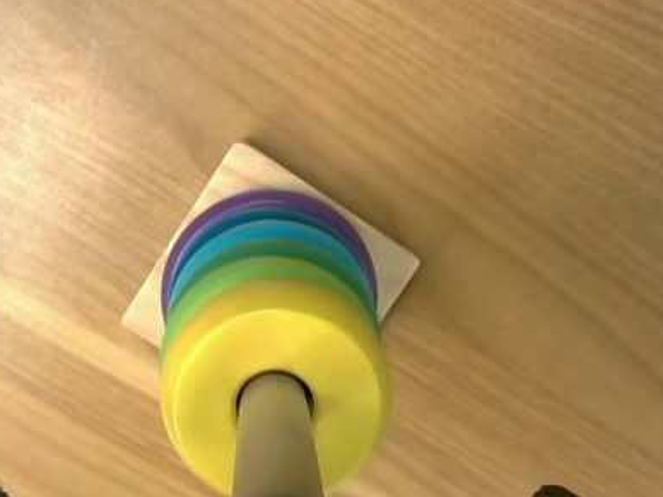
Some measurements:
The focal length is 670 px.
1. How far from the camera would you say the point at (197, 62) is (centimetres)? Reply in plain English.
In camera coordinates, the point at (197, 62) has a depth of 25.5 centimetres.
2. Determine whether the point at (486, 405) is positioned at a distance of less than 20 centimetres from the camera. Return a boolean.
False
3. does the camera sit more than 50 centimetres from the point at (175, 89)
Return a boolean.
False
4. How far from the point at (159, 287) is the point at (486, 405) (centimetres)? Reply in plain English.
A string stretched from the point at (486, 405) to the point at (159, 287) would measure 14.8 centimetres.
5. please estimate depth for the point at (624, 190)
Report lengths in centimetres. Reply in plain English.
From the lens, the point at (624, 190) is about 28.2 centimetres away.
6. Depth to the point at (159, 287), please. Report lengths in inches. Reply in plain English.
Seen from the camera, the point at (159, 287) lies at a depth of 9.6 inches.
